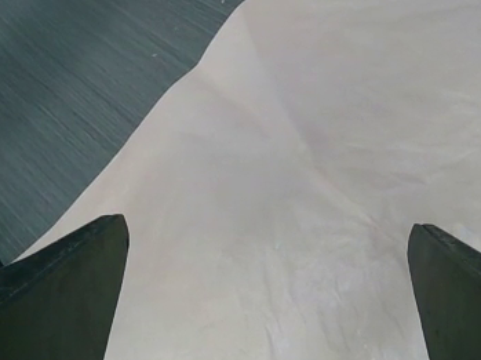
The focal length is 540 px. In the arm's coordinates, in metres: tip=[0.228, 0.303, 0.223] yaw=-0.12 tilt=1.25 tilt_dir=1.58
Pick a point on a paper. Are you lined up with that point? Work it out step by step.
Paper: pixel (476, 60)
Spot straight below the gripper: (391, 309)
Error right in the image ≈ 0.067 m
Error up in the image ≈ 0.157 m
Image right, in the arm's axes = (cos(yaw), sin(yaw)) = (cos(-0.12), sin(-0.12)) = (0.993, -0.120)
Image up, in the arm's axes = (-sin(yaw), cos(yaw)) = (0.120, 0.993)
Move = error right × image right + error up × image up = 0.067 × (0.993, -0.120) + 0.157 × (0.120, 0.993) = (0.085, 0.148) m
Target = tip + move = (0.228, 0.303) + (0.085, 0.148) = (0.313, 0.451) m
Length of the move = √(0.085² + 0.148²) = 0.171 m
Lined up (within 0.02 m)? 0.171 ≥ 0.02, so no
